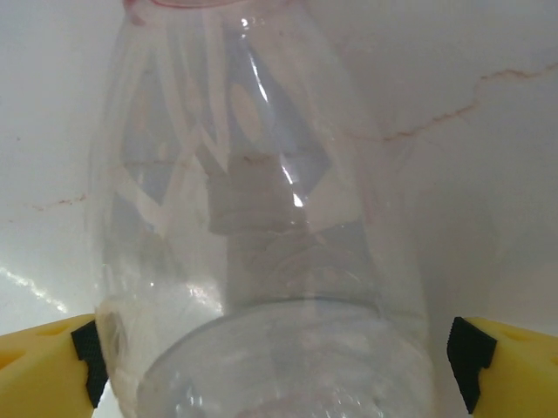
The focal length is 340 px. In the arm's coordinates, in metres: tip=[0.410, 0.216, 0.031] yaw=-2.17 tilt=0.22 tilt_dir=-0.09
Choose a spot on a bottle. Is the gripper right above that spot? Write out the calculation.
Bottle: at (253, 252)
Where the gripper would land: (285, 310)
Error right in the picture ≈ -0.010 m
Error up in the picture ≈ 0.017 m
Picture right, in the arm's axes = (cos(yaw), sin(yaw)) = (cos(-2.17), sin(-2.17)) = (-0.564, -0.826)
Picture up, in the arm's axes = (-sin(yaw), cos(yaw)) = (0.826, -0.564)
Move = error right × picture right + error up × picture up = -0.010 × (-0.564, -0.826) + 0.017 × (0.826, -0.564) = (0.020, -0.001) m
Goal = tip + move = (0.410, 0.216) + (0.020, -0.001) = (0.430, 0.215) m
Distance to move = √(0.020² + (-0.001)²) = 0.02002 m
Lined up (within 0.02 m)? 0.02002 ≥ 0.02, so no
